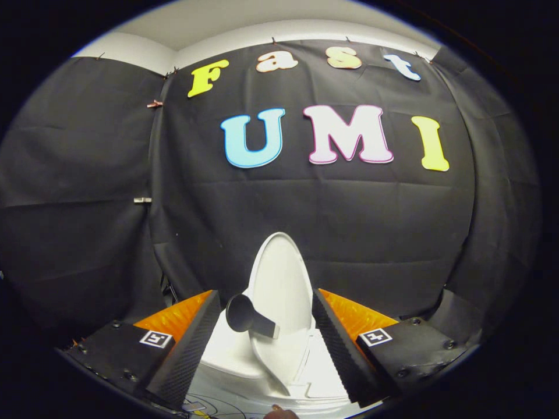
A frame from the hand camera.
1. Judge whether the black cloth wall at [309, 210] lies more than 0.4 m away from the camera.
Yes
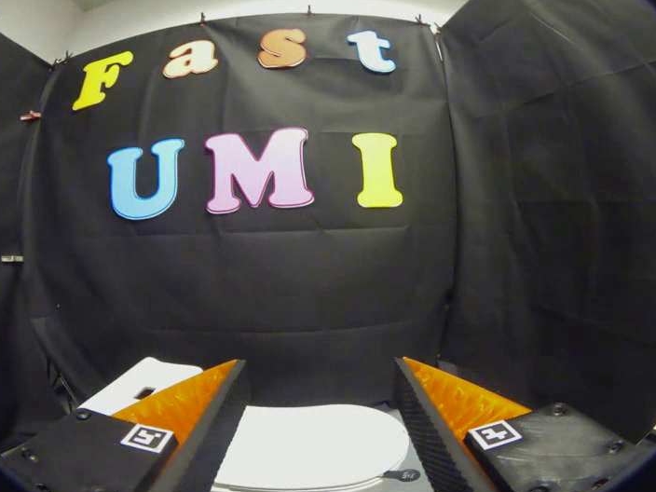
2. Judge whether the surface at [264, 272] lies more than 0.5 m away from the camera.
Yes
